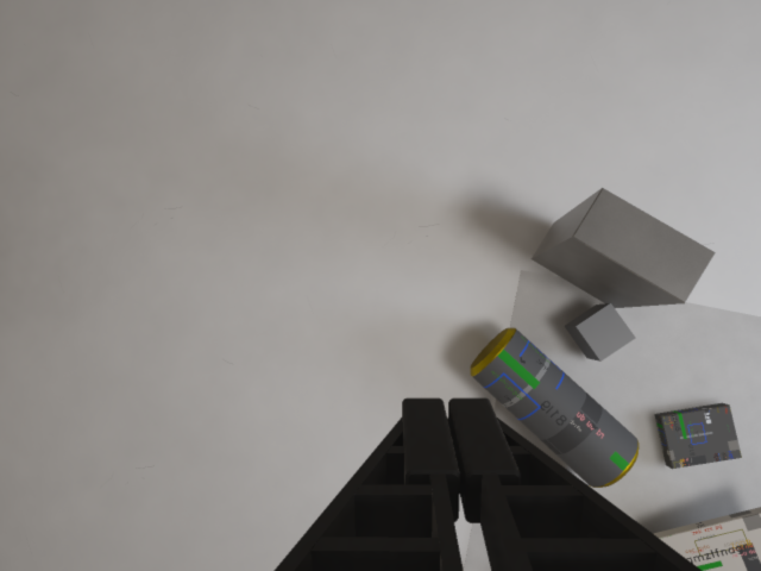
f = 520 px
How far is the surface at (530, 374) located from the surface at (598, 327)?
2.8in
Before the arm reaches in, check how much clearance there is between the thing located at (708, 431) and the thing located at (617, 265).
3.7in
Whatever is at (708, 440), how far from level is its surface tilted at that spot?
0 degrees
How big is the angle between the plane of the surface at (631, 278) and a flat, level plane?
89 degrees
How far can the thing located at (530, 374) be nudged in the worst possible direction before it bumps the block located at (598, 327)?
1.0in
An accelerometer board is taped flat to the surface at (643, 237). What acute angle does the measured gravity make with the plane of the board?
90 degrees
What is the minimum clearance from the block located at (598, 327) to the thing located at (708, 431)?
2.7in
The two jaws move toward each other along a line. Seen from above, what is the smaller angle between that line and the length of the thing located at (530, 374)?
43 degrees
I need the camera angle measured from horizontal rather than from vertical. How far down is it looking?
84 degrees
